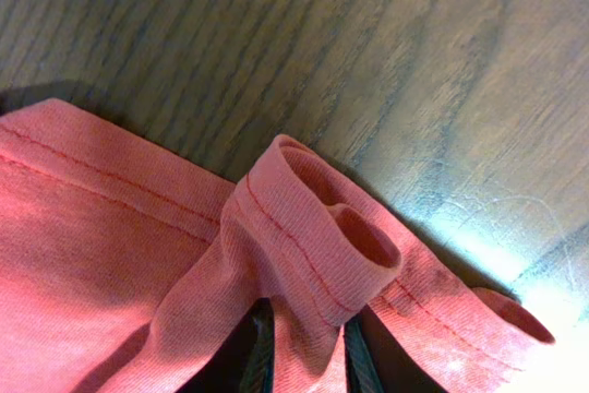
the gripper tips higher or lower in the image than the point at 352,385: higher
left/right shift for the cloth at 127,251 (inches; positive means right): -1.9
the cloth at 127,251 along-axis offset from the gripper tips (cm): 0.8
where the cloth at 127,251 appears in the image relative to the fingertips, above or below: above
